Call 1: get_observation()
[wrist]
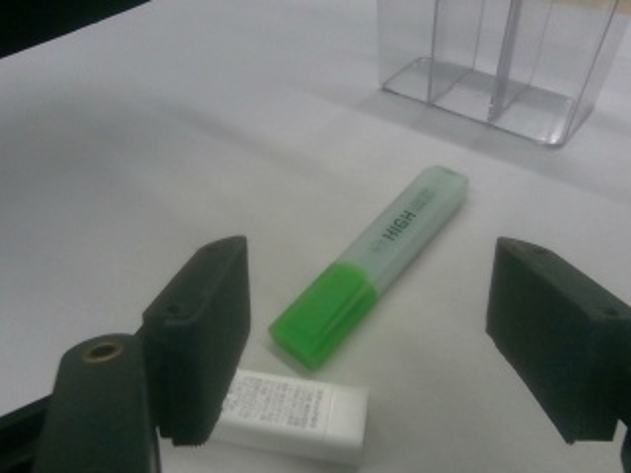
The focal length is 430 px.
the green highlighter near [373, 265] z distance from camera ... 18 cm
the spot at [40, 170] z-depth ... 27 cm
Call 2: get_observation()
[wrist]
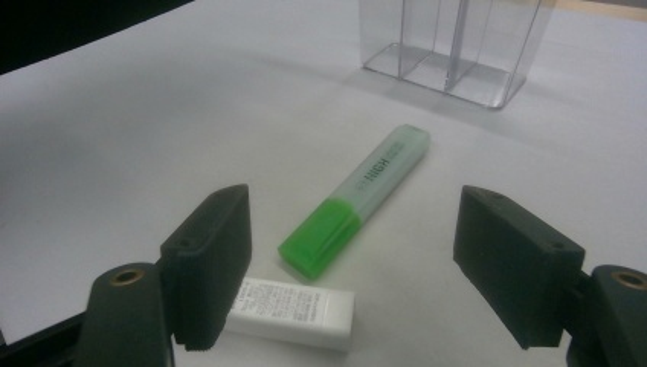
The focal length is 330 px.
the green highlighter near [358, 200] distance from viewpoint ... 18 cm
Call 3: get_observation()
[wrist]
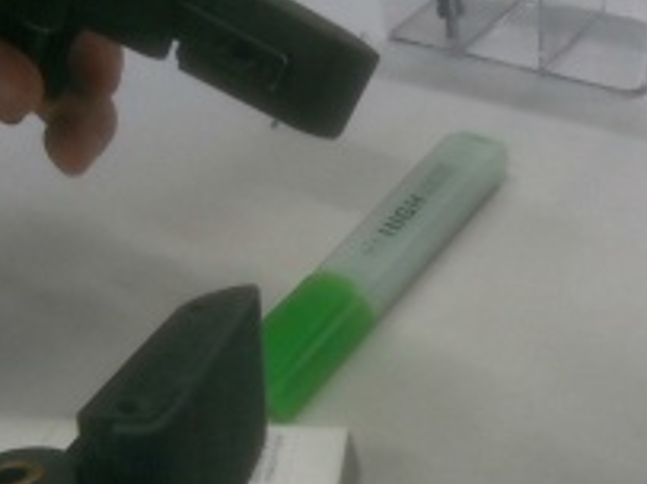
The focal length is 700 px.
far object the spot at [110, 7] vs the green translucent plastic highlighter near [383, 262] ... The green translucent plastic highlighter near [383, 262]
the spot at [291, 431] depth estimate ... 16 cm
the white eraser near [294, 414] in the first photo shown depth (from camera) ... 13 cm
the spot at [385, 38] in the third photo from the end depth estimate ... 27 cm
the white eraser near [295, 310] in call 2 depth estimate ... 13 cm
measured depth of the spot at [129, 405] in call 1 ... 5 cm
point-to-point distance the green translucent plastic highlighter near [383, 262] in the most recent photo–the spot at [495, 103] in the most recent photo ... 11 cm
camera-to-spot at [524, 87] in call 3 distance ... 28 cm
